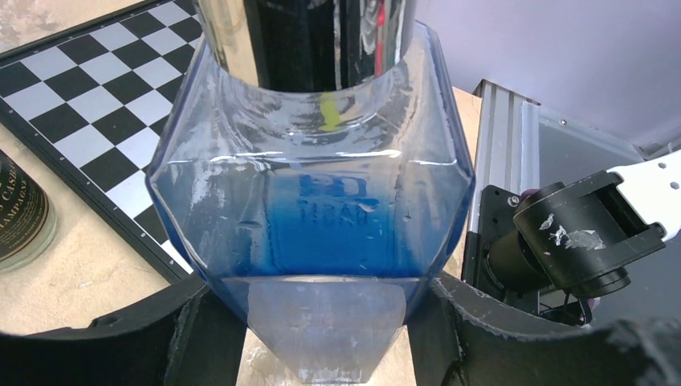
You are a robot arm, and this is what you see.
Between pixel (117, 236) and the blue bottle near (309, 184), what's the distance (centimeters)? Around 31.4 cm.
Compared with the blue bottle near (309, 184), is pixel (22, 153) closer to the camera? nope
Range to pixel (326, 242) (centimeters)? Around 6.6 cm.
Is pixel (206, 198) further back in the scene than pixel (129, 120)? nope
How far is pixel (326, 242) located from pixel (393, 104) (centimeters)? About 3.0 cm.
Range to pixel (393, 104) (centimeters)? That's 6.8 cm.
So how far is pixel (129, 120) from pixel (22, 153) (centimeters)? About 9.6 cm apart.
